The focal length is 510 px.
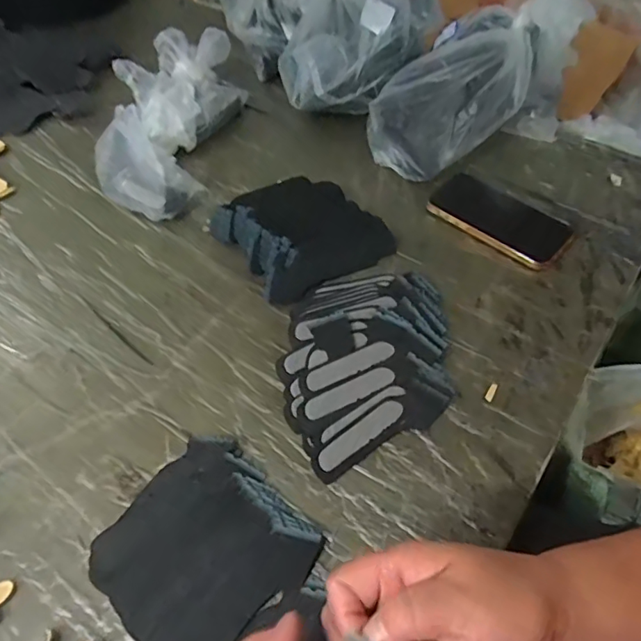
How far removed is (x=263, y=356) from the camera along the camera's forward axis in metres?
0.461

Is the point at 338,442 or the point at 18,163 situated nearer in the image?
the point at 338,442

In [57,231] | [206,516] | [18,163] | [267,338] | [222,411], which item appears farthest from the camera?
[18,163]

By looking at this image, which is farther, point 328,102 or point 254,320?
point 328,102

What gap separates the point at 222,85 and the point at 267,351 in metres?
0.403

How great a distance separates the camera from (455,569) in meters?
0.253

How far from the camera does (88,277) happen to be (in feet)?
1.708

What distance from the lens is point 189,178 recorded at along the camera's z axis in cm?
56.1

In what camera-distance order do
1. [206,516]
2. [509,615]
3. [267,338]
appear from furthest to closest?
[267,338]
[206,516]
[509,615]

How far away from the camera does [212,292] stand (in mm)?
511

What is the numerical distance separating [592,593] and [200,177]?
0.541 m

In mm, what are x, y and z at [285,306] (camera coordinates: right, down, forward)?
(-34, -14, 494)

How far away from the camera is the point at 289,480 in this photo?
0.392 m

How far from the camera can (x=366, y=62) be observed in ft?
1.931

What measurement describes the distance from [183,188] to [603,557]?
0.494 metres

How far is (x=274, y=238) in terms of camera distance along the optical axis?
19.90 inches

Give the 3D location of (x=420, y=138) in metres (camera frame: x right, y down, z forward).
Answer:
(0.107, -0.196, 0.552)

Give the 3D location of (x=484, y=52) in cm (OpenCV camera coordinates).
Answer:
(17.9, -29.2, 55.9)

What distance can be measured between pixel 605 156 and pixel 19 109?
747 millimetres

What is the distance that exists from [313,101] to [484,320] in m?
0.336

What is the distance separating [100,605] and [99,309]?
0.855 feet

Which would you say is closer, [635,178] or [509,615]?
[509,615]

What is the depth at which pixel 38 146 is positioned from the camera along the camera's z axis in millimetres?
648
